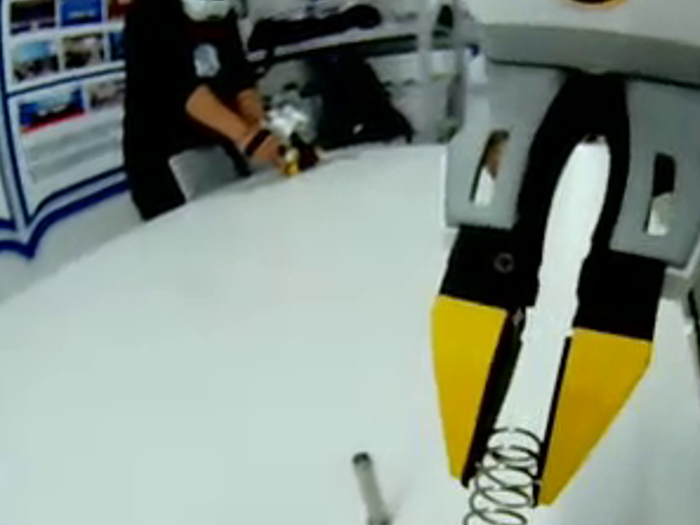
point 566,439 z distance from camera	108 millimetres
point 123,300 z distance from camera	751 millimetres
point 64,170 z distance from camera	2097 millimetres
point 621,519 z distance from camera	242 millimetres
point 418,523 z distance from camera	279 millimetres
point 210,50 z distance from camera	1465 millimetres
